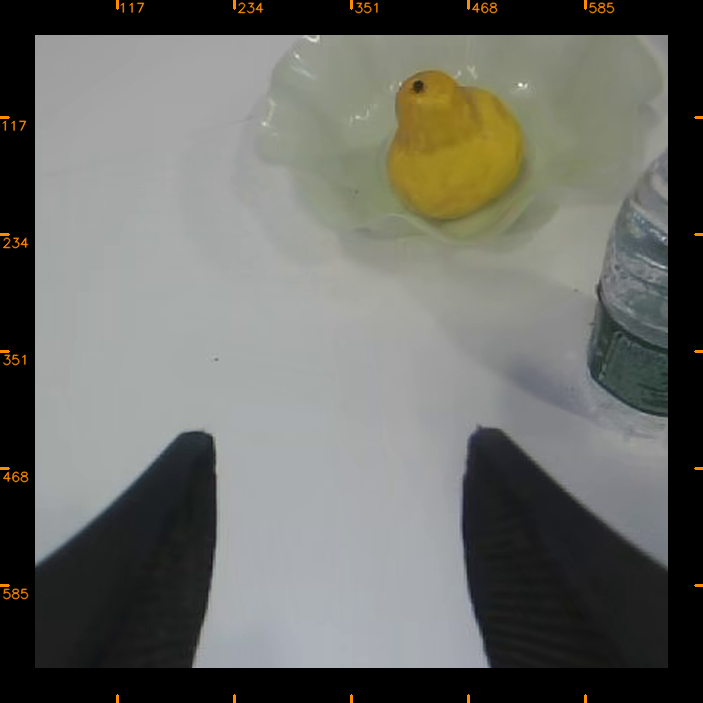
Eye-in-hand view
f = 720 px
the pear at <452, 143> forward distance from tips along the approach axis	274 millimetres
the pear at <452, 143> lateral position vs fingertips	62 millimetres to the right
